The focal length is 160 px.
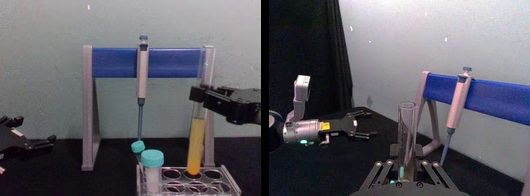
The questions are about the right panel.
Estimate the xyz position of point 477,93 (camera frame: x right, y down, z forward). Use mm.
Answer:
(168, -9, 340)

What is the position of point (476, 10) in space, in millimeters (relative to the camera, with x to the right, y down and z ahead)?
(203, -229, 414)

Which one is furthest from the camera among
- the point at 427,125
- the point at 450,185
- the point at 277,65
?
the point at 277,65

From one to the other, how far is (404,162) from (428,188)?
4.3cm

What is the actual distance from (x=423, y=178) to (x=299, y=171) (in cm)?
47.0

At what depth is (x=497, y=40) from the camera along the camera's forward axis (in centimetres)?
39.3

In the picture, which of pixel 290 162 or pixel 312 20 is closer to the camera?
pixel 290 162

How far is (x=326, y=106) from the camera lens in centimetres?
104.8

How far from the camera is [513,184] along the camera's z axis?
0.403 metres

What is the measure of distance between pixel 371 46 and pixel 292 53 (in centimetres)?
45.3

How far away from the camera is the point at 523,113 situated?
0.280 meters

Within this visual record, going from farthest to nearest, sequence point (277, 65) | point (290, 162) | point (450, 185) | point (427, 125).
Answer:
point (277, 65), point (427, 125), point (290, 162), point (450, 185)

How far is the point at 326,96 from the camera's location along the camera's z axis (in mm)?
1034

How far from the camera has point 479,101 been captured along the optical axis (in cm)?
33.6

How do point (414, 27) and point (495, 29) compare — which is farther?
point (414, 27)

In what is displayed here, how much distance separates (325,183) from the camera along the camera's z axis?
1.366 ft

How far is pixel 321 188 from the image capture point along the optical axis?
0.400 meters

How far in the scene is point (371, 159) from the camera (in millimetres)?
507

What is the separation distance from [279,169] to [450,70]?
1.950ft

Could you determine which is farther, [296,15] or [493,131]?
[296,15]

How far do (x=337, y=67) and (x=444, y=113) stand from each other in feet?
2.445

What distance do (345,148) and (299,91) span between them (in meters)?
0.313

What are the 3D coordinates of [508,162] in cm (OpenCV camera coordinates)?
(29.7, 17.4, 43.1)
